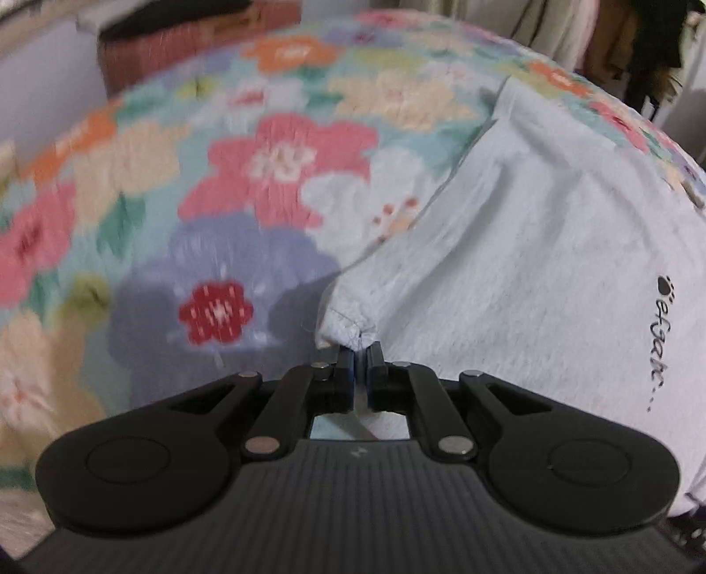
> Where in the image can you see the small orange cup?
There isn't a small orange cup in this view.
